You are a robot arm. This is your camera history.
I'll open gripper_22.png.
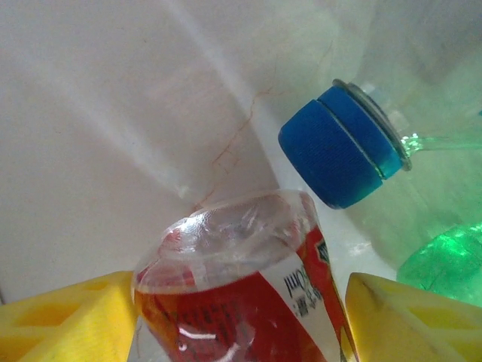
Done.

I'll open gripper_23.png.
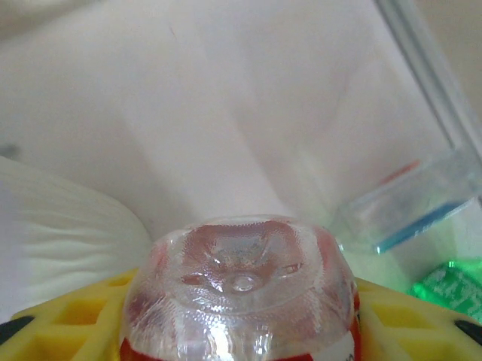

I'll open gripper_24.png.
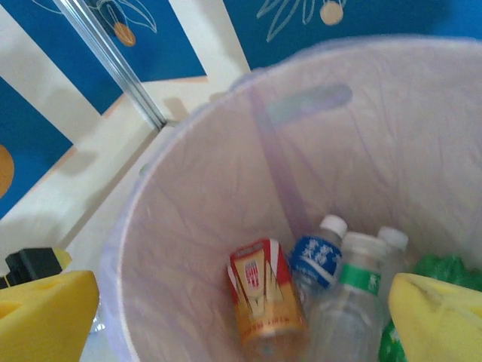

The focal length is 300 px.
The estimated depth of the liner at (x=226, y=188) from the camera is 0.29 m.
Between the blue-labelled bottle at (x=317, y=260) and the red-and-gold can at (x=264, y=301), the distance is 0.09 m.
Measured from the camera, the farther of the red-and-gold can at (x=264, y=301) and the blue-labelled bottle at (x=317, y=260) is the blue-labelled bottle.
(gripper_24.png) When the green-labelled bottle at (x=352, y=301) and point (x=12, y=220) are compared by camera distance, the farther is point (x=12, y=220).
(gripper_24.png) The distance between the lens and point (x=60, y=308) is 0.08 m.
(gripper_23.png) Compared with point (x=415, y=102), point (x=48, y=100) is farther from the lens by 0.06 m.
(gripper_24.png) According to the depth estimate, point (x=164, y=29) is 0.65 m from the camera.
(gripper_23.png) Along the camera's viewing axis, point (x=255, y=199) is 0.33 m out.
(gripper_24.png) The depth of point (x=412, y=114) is 0.24 m.
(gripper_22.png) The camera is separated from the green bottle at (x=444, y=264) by 0.11 m.
